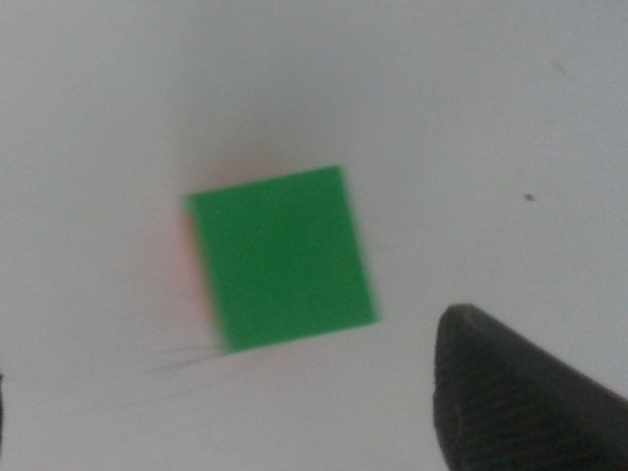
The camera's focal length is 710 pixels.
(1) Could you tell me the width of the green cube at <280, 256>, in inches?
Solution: 1.8 in
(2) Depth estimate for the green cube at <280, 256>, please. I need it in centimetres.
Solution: 20.0 cm
